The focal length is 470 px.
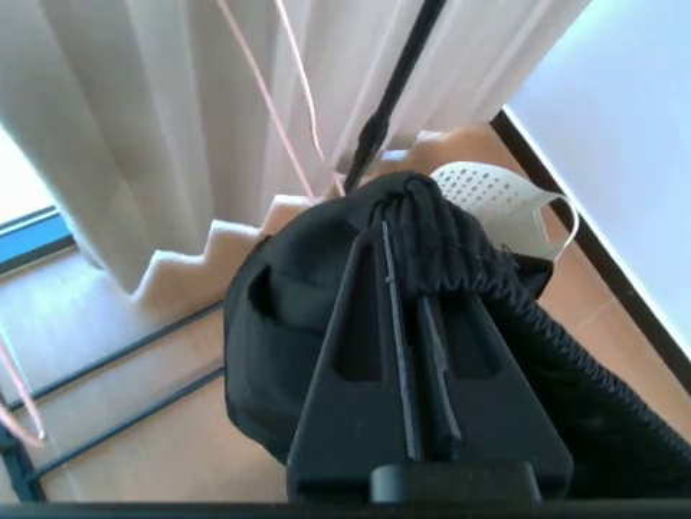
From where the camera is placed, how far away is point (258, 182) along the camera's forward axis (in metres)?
1.152

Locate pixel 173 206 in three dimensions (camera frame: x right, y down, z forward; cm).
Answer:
(-37.5, -11.6, 105.2)

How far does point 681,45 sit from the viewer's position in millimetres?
1154

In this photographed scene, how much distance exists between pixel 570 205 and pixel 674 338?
0.551 metres

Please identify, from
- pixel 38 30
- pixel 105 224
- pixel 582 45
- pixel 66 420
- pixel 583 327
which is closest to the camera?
pixel 38 30

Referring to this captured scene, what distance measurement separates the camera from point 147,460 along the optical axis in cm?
116.9

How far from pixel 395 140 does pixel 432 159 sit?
0.218 m

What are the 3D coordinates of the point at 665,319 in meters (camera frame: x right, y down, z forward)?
(1.066, 0.199, 1.517)

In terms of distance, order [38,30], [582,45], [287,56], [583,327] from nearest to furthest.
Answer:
[38,30] < [287,56] < [582,45] < [583,327]

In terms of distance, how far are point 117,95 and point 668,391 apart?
1768mm

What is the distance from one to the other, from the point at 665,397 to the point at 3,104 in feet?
6.101

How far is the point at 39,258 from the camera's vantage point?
49.70 inches

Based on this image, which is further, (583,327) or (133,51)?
(583,327)

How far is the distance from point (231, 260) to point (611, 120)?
121.3cm

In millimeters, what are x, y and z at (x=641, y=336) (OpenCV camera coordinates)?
(1025, 267, 1584)

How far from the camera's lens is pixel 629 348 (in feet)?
5.121

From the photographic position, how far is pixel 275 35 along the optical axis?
73.3cm

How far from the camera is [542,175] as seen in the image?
5.569 feet

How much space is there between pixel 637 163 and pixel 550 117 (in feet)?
1.061

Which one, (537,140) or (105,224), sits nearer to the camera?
(105,224)

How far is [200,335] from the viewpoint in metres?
1.301

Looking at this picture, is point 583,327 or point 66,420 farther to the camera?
point 583,327

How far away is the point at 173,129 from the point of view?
2.684 ft
